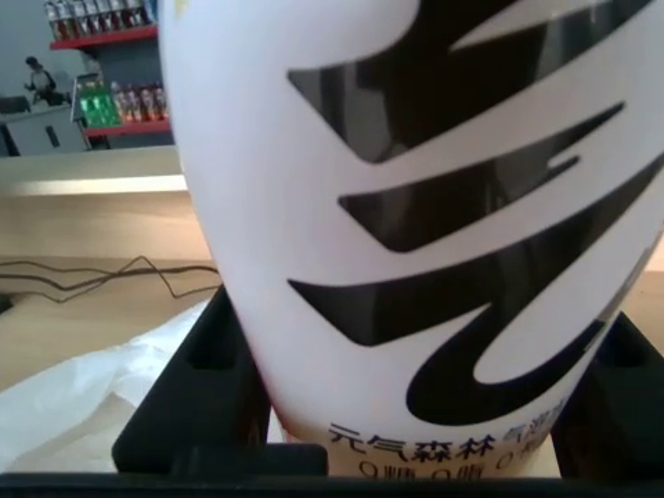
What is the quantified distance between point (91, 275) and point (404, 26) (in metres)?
0.737

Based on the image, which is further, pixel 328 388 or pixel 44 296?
pixel 44 296

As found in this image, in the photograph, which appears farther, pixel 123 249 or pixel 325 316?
pixel 123 249

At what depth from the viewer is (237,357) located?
8.7 centimetres

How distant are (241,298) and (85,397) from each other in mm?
397

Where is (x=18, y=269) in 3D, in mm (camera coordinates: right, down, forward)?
(-493, 32, 756)

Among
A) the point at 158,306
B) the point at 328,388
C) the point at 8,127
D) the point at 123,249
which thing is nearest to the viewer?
the point at 328,388

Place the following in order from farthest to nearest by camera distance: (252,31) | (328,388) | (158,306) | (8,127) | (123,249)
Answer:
1. (8,127)
2. (123,249)
3. (158,306)
4. (328,388)
5. (252,31)

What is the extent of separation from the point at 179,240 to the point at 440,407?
65.1 centimetres

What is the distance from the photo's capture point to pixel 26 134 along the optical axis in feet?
10.329

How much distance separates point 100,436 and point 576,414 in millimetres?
414

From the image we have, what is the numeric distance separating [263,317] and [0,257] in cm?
92.8

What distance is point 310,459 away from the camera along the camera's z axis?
0.064 metres

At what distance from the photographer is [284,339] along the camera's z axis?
2.66 inches

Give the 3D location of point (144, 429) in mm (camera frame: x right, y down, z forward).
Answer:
(-29, 28, 73)

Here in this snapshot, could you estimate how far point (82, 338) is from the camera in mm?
546

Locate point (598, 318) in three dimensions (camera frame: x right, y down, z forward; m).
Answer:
(0.038, 0.010, 0.061)

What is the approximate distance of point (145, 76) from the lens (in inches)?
91.13

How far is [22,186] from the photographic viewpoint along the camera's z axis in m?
0.634

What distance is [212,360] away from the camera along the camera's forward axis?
8.9 cm

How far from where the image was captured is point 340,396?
69mm

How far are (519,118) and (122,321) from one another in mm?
590

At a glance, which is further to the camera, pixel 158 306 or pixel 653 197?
pixel 158 306
